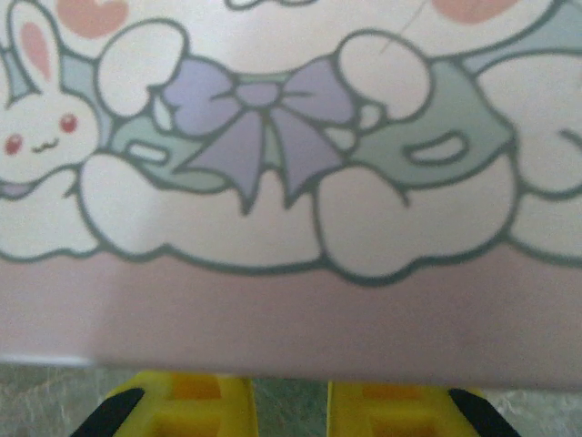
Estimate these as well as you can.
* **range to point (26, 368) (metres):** 0.110
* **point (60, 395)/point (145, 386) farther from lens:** point (60, 395)
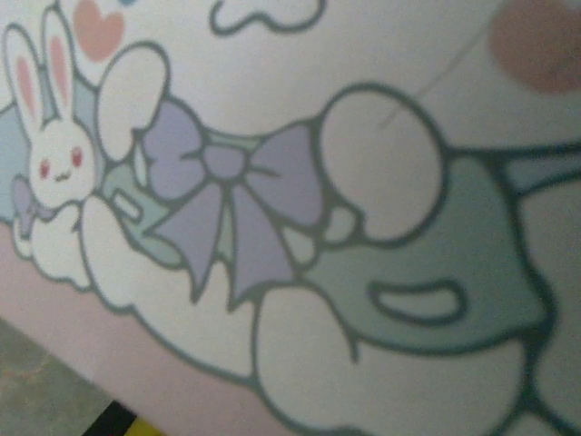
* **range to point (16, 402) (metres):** 0.342
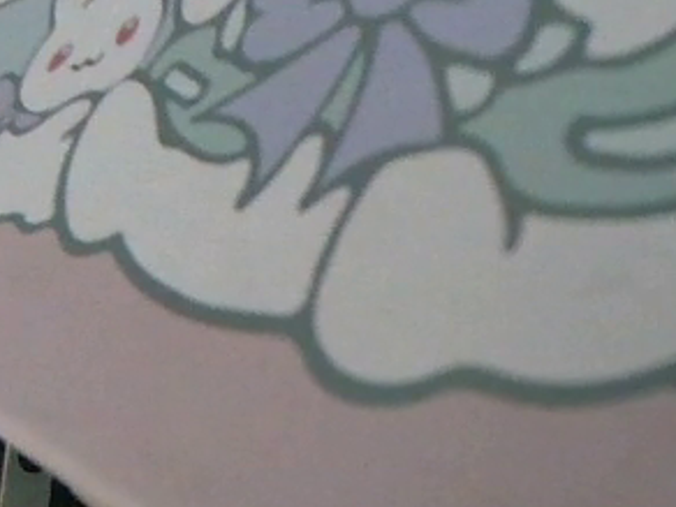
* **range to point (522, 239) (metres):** 0.069
